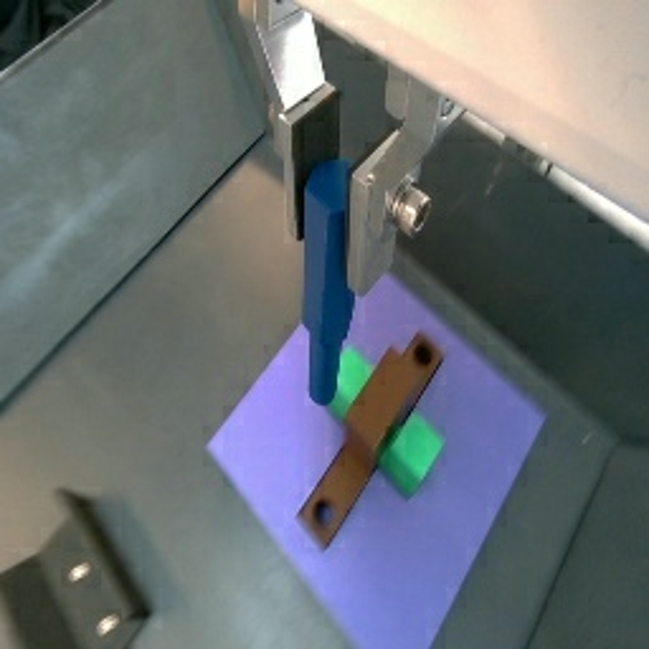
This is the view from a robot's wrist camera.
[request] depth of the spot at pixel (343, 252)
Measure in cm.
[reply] Approximately 14.1 centimeters
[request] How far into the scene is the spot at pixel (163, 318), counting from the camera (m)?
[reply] Approximately 0.497 meters
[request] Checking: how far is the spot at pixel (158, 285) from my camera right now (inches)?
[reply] Approximately 20.3 inches
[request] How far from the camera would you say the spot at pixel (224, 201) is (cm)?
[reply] Approximately 55.8 centimeters
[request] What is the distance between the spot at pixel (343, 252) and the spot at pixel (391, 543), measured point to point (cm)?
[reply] Approximately 26.5 centimeters
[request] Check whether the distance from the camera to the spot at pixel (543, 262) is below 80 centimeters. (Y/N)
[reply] Y
